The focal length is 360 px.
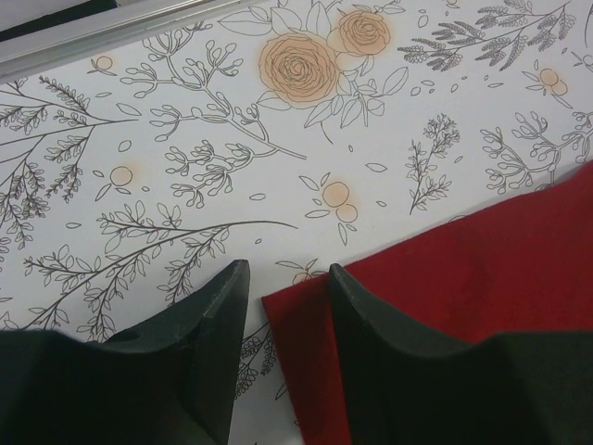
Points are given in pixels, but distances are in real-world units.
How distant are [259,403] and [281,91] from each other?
0.138 m

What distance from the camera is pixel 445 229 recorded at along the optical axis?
0.554 ft

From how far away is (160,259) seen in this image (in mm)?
151

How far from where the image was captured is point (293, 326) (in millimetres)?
152

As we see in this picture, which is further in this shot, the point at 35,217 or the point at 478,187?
the point at 478,187

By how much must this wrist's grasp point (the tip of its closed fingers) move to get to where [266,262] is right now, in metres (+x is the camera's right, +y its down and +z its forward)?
(-0.008, -0.002, 0.007)

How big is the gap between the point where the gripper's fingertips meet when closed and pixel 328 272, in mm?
21

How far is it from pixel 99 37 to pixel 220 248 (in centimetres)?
11.5

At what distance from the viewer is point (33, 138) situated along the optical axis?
0.153 meters

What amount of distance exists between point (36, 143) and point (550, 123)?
249 mm

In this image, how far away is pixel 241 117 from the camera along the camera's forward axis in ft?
0.549

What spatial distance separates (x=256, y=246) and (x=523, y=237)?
0.414 feet

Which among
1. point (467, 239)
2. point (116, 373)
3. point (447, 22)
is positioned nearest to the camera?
point (116, 373)

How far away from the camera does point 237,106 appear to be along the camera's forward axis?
168 mm

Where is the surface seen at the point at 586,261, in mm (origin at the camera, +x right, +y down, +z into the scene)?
(142, 17, 172)

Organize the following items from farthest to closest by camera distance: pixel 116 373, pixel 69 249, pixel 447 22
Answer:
pixel 447 22 > pixel 69 249 > pixel 116 373

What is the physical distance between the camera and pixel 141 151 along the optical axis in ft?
0.519

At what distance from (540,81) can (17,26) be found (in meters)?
0.268

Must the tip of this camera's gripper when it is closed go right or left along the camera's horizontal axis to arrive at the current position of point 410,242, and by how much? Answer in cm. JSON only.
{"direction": "right", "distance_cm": 5.6}

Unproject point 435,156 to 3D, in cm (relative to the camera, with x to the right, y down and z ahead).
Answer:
(7.2, -3.4, 17.6)

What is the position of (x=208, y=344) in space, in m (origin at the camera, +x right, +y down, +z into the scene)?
(-0.018, 0.027, 0.083)

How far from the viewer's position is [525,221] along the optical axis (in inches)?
6.82

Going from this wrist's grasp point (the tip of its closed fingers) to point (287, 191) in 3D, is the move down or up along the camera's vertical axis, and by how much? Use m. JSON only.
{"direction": "up", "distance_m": 0.033}

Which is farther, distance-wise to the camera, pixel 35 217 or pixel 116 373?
pixel 35 217

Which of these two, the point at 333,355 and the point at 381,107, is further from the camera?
the point at 381,107

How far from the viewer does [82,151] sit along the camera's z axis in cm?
15.5

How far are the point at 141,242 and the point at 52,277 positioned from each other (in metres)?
0.037
